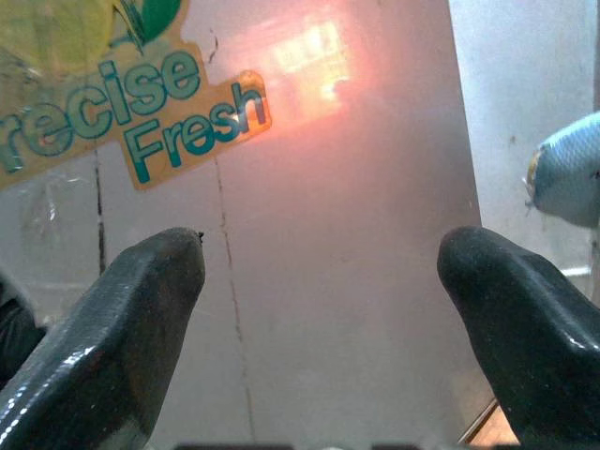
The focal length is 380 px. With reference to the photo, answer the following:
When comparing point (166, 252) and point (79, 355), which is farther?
point (166, 252)

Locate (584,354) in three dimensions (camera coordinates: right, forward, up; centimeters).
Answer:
(4.1, 5.4, -1.9)

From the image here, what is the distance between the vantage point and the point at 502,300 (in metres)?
0.07

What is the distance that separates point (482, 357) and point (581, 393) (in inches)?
1.21

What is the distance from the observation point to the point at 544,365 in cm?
6.4

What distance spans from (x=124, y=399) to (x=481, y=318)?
7.2cm

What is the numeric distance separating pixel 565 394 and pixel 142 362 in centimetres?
6.9

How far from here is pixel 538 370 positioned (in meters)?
0.07

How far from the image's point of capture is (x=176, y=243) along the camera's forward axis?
0.09 metres

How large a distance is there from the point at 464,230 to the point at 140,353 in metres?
0.08

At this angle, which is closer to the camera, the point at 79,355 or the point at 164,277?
the point at 79,355

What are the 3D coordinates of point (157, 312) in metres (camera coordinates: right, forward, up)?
(-0.027, 0.070, -0.016)

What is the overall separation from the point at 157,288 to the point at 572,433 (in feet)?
0.24

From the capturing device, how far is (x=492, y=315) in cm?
7.9

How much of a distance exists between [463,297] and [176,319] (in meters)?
0.07

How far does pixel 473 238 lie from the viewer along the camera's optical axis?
0.09 m

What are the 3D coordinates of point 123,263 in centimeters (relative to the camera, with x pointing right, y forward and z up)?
(-3.5, 7.3, -0.8)

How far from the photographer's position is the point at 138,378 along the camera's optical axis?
0.06m

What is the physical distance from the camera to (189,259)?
0.09m

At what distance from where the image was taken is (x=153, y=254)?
7.5 centimetres
